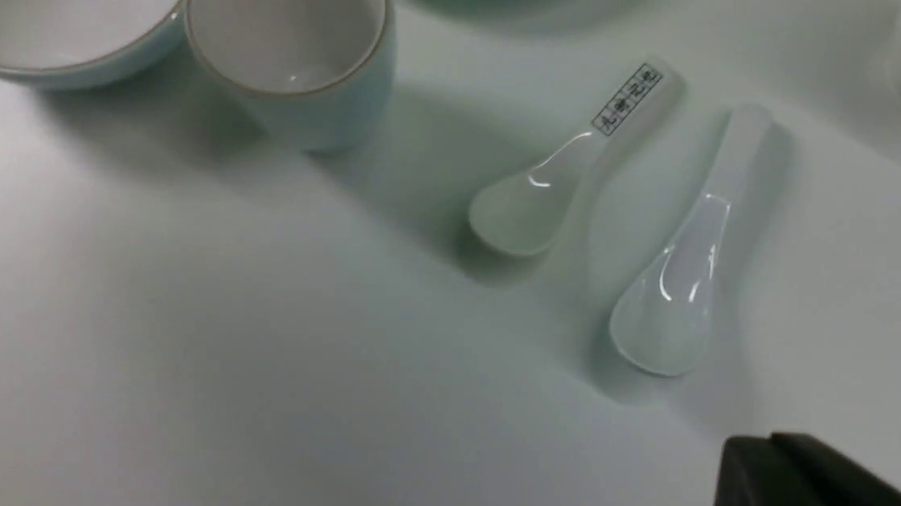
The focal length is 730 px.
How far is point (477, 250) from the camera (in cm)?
32.2
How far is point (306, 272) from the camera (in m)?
0.317
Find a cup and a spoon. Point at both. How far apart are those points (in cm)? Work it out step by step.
Cup: at (298, 55), depth: about 34.0 cm
Spoon: at (519, 207), depth: about 32.0 cm
Offset in the image plane: about 12.6 cm
Depth offset = 34.0 - 32.0 = 2.0 cm
Total distance = sqrt(offset in the image plane^2 + depth offset^2) = sqrt(12.6^2 + 2.0^2) = 12.8 cm
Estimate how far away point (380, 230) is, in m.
0.323
